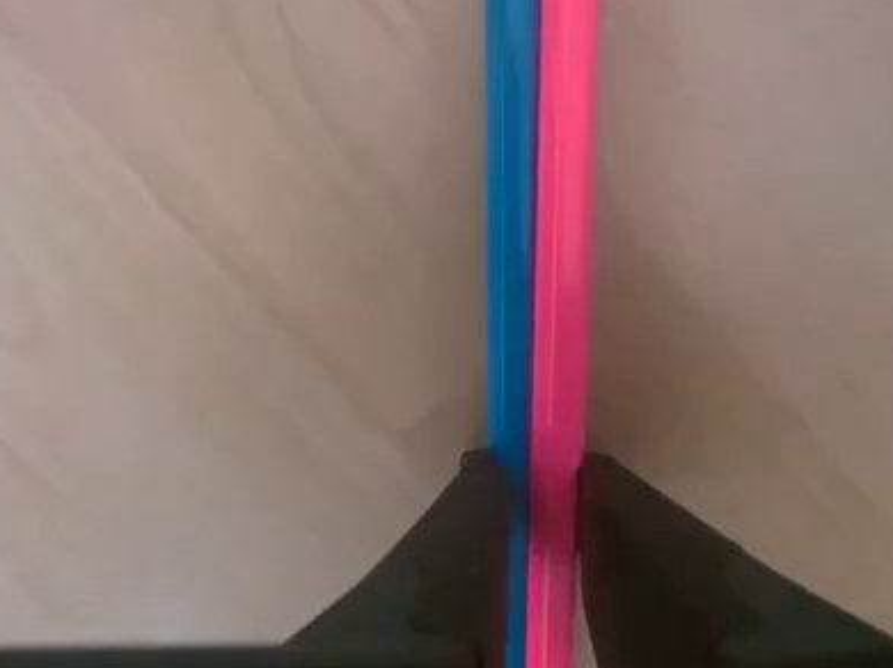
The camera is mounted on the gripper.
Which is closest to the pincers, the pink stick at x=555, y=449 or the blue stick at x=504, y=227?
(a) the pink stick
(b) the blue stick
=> a
